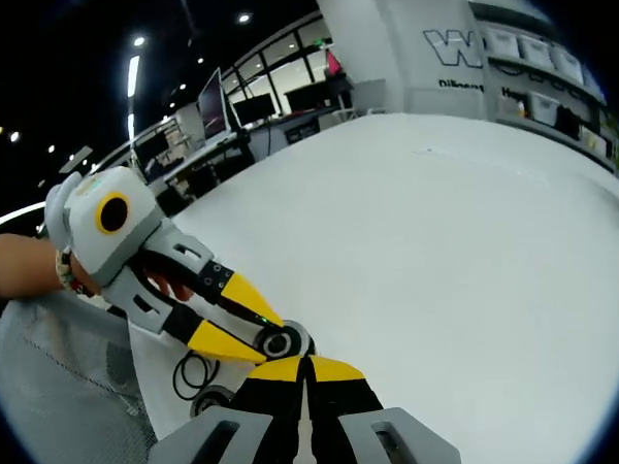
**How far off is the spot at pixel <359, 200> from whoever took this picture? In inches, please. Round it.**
11 in

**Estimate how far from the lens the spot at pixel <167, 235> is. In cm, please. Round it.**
15 cm

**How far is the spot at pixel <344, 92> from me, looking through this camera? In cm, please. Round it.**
200 cm

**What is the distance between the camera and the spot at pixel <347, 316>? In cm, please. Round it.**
15 cm

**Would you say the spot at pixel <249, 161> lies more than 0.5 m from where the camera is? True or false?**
True

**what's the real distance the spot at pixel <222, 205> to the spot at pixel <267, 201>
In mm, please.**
129 mm

